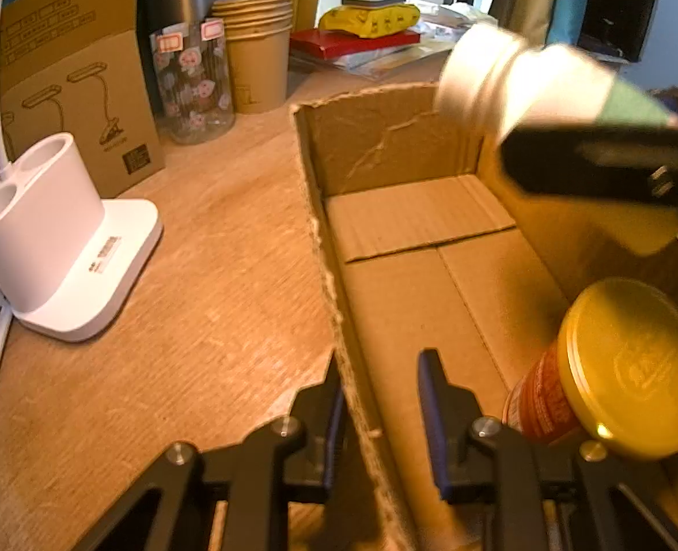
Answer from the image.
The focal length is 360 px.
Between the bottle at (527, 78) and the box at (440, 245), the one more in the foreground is the bottle.
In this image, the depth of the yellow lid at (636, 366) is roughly 2.6 in.
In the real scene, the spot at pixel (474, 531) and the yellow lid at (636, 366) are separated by 3.1 in, point to point.
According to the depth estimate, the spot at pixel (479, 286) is 6.4 in from the camera.
